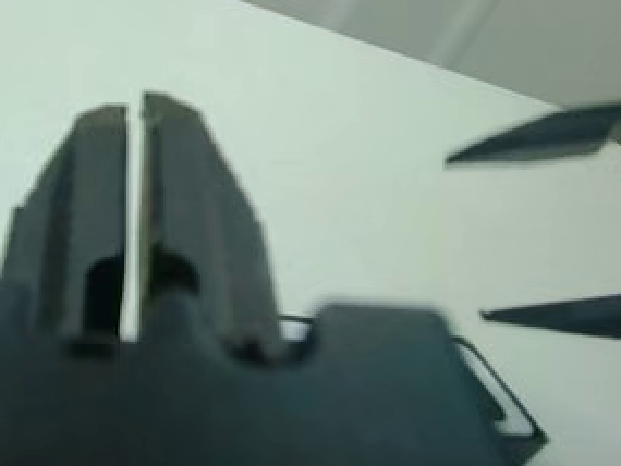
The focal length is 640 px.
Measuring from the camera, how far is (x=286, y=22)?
744 millimetres

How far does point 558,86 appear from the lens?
2.81 metres

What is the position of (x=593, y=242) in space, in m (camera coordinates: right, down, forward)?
(0.208, 0.005, 0.573)

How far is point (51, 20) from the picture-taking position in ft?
1.35

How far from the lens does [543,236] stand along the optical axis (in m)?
0.53

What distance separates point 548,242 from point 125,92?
0.32 metres

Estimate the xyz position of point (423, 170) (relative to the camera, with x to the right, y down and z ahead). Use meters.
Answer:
(0.082, -0.048, 0.523)

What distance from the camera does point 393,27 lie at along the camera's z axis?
340.2 cm

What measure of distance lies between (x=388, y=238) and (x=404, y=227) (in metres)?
0.03

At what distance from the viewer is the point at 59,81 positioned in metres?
0.35

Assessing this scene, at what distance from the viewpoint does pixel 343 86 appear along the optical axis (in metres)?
0.62

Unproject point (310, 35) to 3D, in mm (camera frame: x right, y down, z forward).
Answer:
(2, -222, 736)

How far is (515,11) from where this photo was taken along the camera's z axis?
3122mm

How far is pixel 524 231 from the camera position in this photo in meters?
0.51

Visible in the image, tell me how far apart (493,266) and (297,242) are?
0.15 m

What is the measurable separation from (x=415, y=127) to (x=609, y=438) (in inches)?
13.13
